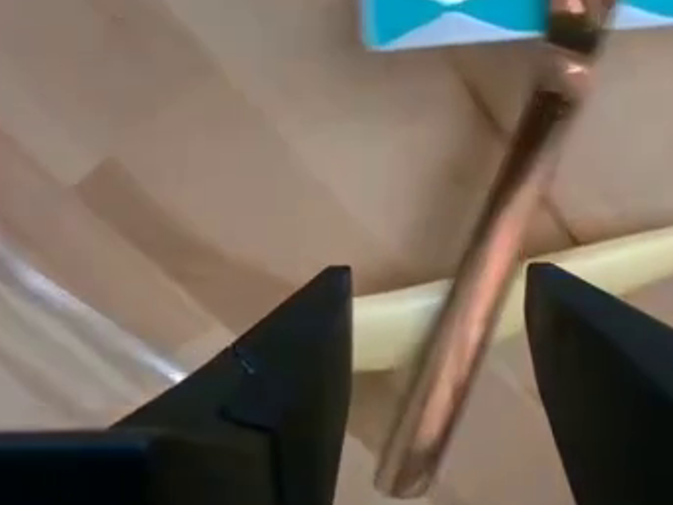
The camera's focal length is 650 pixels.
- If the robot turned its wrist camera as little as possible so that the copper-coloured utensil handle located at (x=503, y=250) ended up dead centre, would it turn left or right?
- right
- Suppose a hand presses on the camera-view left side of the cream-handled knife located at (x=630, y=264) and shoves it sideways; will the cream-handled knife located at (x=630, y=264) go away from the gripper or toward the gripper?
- away from the gripper
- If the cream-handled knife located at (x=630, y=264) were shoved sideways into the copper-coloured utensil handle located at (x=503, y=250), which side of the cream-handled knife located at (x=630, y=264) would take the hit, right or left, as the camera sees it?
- left
